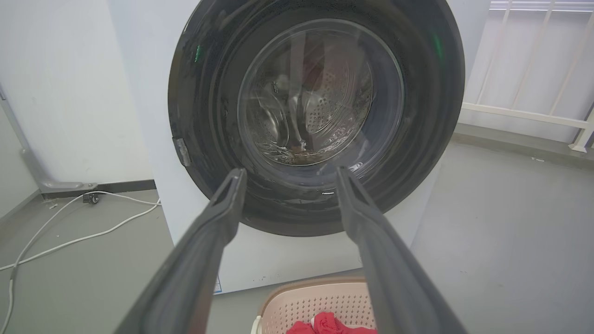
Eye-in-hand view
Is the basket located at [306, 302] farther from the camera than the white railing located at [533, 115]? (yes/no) no
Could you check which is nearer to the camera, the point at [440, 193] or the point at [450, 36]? point at [450, 36]
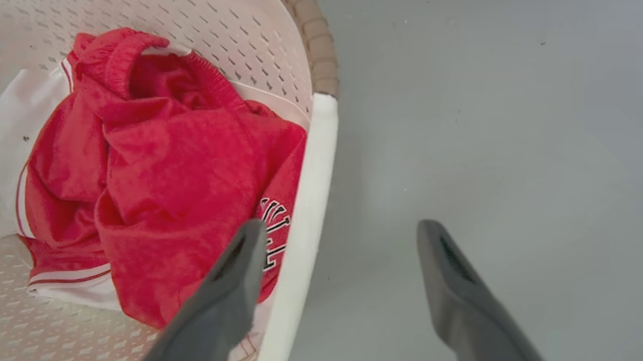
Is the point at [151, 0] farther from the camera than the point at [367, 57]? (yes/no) no
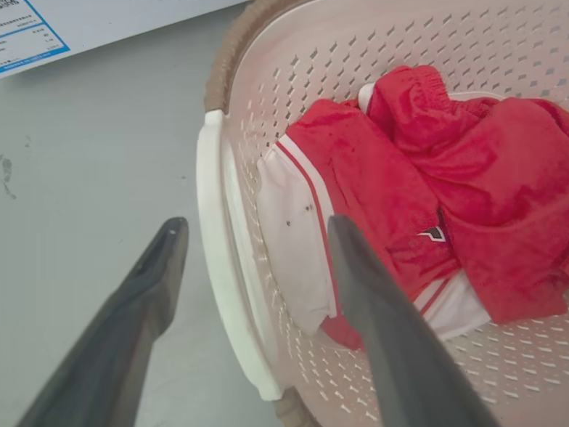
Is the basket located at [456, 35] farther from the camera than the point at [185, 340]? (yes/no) no
